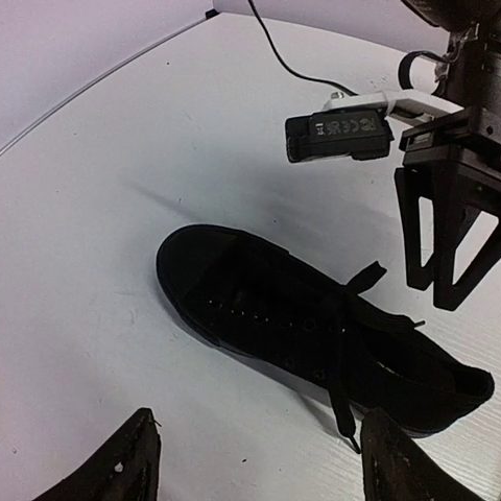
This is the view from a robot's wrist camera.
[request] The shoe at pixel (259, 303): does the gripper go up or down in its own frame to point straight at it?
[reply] down
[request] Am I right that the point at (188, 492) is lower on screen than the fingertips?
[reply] yes
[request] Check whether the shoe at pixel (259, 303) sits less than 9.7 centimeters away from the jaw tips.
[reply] no
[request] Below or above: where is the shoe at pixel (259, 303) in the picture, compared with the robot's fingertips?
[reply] above
